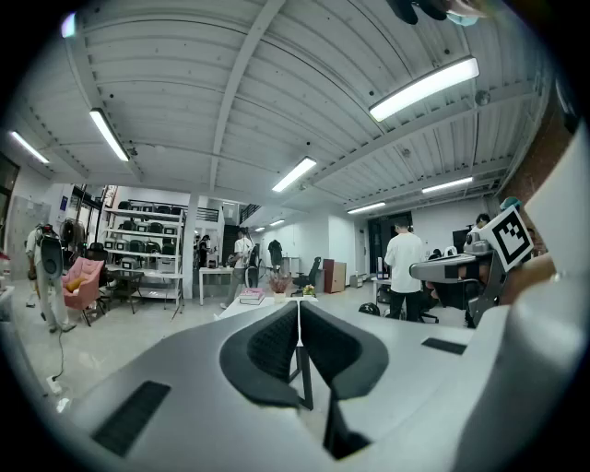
depth at pixel x=403, y=162: 2.12 metres.
pixel x=244, y=269 z-depth: 2.47 metres.
pixel x=311, y=145 / pixel x=173, y=198 distance: 4.87 metres.
pixel x=229, y=312 camera range: 0.80 metres.
depth to pixel x=173, y=198: 3.85 metres.
point-to-point distance pixel x=229, y=312–pixel x=294, y=196: 3.17 metres.
measured distance pixel x=403, y=162 to pixel x=244, y=269: 3.70 metres.
